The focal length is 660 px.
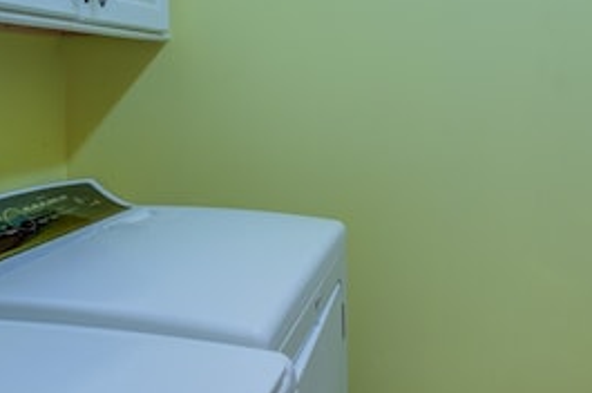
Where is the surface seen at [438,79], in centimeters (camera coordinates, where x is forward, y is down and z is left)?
(161, -30, -37)

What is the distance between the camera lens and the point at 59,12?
1.30 meters

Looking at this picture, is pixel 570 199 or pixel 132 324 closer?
pixel 132 324

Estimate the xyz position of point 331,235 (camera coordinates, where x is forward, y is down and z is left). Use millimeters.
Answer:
(1362, 75, -80)

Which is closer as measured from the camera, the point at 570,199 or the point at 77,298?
the point at 77,298

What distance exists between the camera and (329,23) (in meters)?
1.67

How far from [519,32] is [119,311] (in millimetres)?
1139

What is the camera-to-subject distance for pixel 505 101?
1575 mm

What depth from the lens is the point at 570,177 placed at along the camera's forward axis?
5.12 feet

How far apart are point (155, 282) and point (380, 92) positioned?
0.84 metres

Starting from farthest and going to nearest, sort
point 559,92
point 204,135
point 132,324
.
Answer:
point 204,135 → point 559,92 → point 132,324

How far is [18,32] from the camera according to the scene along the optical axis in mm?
1711

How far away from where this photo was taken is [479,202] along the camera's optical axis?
163cm

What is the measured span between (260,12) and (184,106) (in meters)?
0.33

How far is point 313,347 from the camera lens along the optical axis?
113 centimetres

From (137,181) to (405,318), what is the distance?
32.0 inches

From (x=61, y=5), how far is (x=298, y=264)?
67 cm

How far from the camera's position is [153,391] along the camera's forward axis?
29.1 inches

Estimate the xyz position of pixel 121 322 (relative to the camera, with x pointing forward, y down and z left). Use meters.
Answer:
(0.93, 0.16, 0.22)

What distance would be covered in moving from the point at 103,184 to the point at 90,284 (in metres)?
0.90

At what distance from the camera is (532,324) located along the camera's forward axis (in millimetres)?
1632

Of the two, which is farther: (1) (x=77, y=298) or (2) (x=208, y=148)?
(2) (x=208, y=148)

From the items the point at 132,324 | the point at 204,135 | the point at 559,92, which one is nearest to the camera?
the point at 132,324
